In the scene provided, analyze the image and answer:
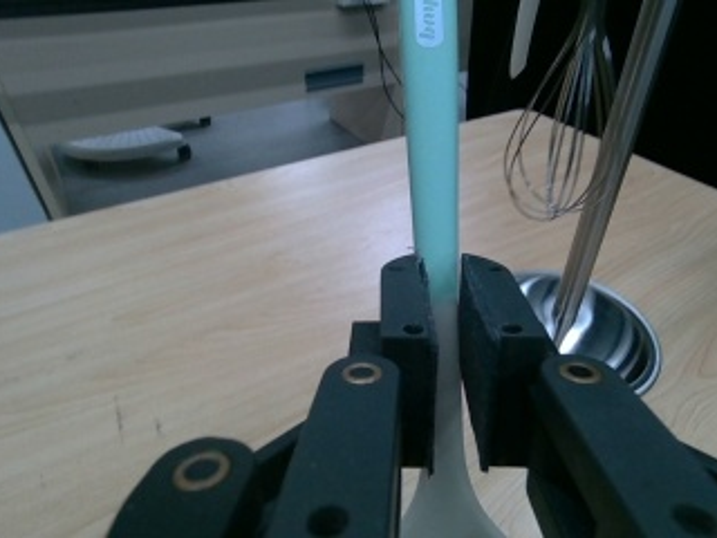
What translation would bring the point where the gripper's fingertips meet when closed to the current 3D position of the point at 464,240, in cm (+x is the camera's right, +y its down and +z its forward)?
(8.7, -3.5, 35.8)

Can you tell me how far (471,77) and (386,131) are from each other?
17.98 inches

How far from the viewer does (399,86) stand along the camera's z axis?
1695mm

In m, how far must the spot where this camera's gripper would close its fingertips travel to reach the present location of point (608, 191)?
0.231

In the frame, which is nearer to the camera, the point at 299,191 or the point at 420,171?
the point at 420,171

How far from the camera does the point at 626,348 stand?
351mm

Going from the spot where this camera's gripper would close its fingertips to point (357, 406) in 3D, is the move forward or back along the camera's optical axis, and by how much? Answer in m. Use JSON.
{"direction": "back", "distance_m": 0.048}

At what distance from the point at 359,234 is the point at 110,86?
1.144 m

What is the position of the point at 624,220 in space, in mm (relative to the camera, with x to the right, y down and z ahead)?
(282, -51, 497)

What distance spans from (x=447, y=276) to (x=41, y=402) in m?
0.336

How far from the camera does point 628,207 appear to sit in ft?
1.701

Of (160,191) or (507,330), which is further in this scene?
(160,191)

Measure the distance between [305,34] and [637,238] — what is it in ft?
4.182

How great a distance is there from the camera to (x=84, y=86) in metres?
1.286

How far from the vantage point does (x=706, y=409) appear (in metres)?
0.312

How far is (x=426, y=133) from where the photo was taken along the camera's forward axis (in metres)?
0.093

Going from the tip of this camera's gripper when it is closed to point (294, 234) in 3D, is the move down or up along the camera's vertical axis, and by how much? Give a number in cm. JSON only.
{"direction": "up", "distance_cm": 4.2}

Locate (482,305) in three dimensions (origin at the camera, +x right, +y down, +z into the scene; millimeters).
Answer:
(23, 7, 87)

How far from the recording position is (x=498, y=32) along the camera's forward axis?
1364 millimetres

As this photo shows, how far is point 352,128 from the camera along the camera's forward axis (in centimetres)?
210.9

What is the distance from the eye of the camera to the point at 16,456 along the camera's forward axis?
0.303 meters

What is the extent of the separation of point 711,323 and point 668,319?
3.3 centimetres

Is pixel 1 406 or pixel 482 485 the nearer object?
pixel 482 485

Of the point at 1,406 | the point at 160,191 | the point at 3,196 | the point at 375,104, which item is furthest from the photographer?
the point at 375,104

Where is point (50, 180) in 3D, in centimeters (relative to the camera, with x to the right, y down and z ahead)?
(-86.9, -25.1, 142.8)

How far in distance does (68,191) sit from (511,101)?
152.1cm

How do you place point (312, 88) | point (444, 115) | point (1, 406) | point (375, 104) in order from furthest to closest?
1. point (375, 104)
2. point (312, 88)
3. point (1, 406)
4. point (444, 115)
